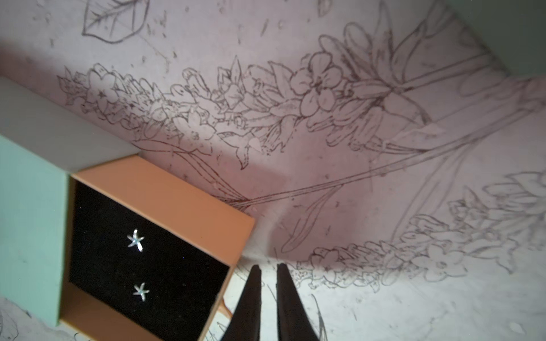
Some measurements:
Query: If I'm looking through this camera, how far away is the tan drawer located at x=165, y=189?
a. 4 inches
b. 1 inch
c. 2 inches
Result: a.
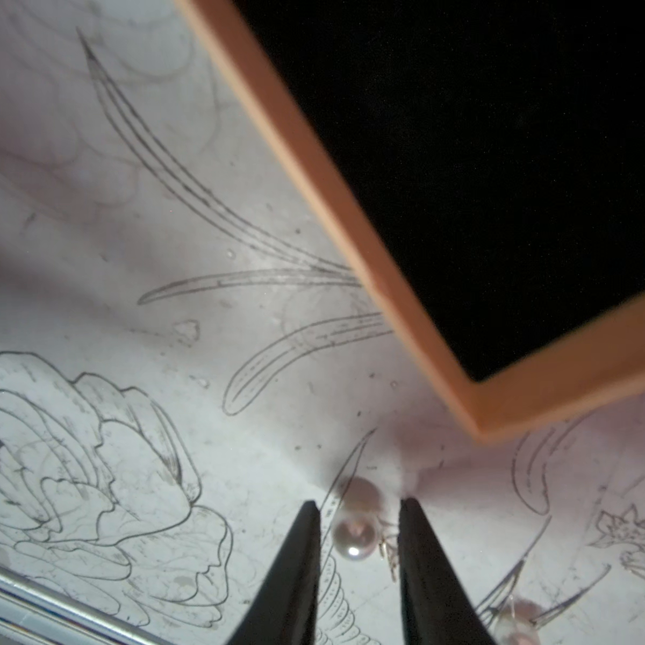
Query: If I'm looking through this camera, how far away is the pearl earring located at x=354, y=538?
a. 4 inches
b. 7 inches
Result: a.
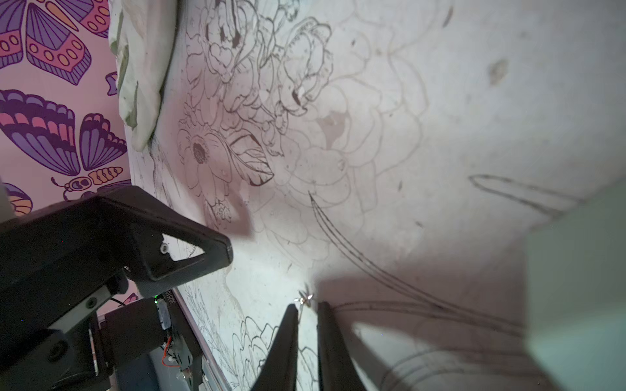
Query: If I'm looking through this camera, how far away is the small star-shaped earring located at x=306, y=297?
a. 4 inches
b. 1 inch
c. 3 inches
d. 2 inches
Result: a.
